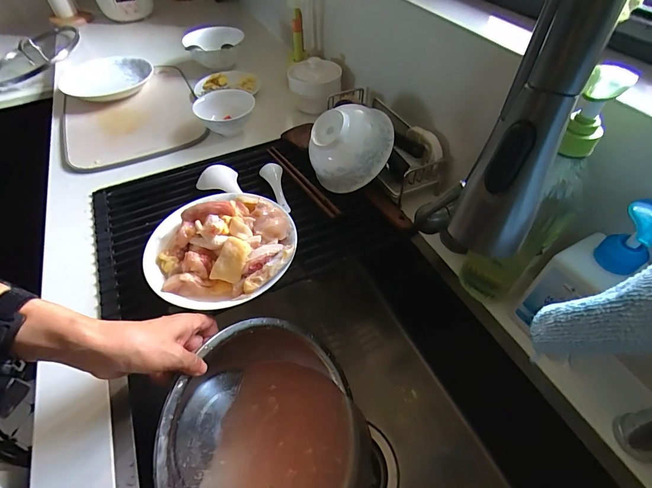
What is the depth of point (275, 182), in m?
0.56
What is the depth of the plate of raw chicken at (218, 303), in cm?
45.2
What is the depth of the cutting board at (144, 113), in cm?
74.5
